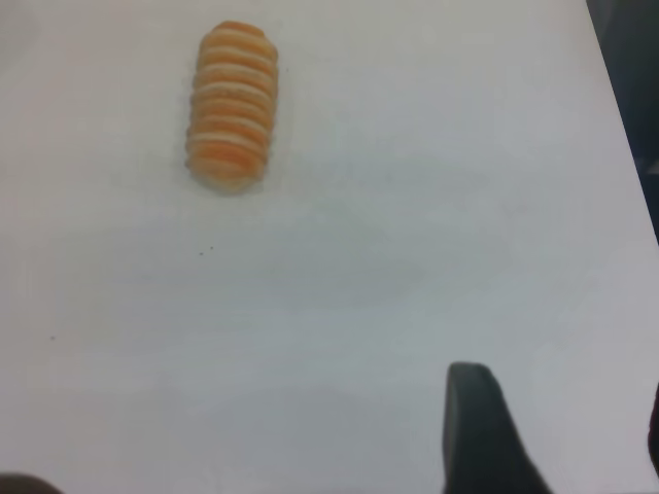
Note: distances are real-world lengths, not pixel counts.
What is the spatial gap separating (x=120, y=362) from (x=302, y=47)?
0.308m

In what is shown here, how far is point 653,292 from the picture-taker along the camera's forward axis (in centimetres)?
47.3

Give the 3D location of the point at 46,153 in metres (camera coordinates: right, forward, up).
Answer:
(-0.212, 0.483, 0.075)

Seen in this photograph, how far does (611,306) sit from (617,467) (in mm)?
115

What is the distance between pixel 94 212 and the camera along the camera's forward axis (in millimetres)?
465

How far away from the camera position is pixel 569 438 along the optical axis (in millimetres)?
421

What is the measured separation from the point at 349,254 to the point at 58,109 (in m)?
0.259

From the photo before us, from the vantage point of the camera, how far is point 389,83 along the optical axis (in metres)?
0.541

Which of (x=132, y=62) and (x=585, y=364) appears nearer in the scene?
(x=585, y=364)

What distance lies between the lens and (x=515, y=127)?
1.740 feet

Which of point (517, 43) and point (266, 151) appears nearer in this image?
point (266, 151)

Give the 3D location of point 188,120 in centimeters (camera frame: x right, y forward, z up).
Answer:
(-10.9, 50.7, 10.6)

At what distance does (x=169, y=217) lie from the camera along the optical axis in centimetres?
46.8

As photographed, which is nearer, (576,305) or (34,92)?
(576,305)

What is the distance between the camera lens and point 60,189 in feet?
1.544

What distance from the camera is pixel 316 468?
399 mm

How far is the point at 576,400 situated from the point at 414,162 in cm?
21.5

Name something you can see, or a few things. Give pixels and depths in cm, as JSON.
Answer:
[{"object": "bread", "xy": [232, 105], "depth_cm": 46.4}]
